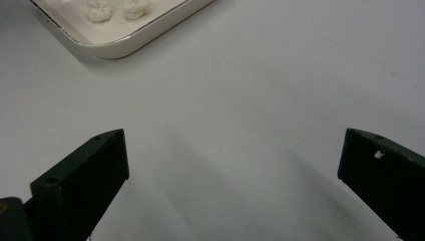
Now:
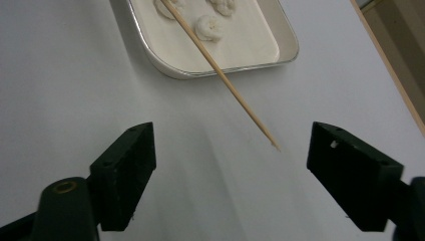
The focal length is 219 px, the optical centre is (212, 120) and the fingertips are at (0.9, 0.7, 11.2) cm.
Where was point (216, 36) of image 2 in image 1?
[142, 6]
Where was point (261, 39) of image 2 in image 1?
out of view
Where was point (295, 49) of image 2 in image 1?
out of view
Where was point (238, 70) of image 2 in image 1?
[173, 10]
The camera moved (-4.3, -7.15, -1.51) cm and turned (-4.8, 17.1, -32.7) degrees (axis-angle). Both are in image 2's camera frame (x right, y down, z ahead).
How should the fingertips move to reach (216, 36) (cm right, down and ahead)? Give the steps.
Match in image 1: (142, 6)
Lens distortion: small
Corrected for the turn = (142, 6) rotated by (4.8, -17.1, 32.7) degrees = (154, -74)
Disparity in y = -74 - 36 = -110 px
Pixels from centre = -74 - 120 = -194 px
Depth = (focal length * move down - pixels from centre * move ahead) / disparity = (219 * (-7.15) - (-194) * (-1.51)) / (-110) = (-1565.85 - 292.94) / (-110) = -1858.79 / (-110) = 16.9 cm
Right of the camera = (x - centre x) * depth / focal length = (216 - 212) * 16.9 / 219 = 0.3 cm
Down from the camera = (y - centre y) * depth / focal length = (36 - 120) * 16.9 / 219 = -6.5 cm
Offset = (right, down, depth) - fingertips = (0.3, -6.5, 16.9) - (0.9, 0.7, 11.2) = (-0.6, -7.2, 5.7) cm
Between the fingers? no
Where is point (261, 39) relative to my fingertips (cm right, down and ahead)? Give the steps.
Match in image 1: out of view, so can't triangulate
Depth by eye ≈ 20.7 cm
Right of the camera = (x - centre x) * depth / focal length = (261 - 212) * 20.7 / 219 = 4.6 cm
Down from the camera = (y - centre y) * depth / focal length = (39 - 120) * 20.7 / 219 = -7.7 cm
Offset = (right, down, depth) - fingertips = (4.6, -7.7, 20.7) - (0.9, 0.7, 11.2) = (3.7, -8.4, 9.5) cm
Between the fingers? no
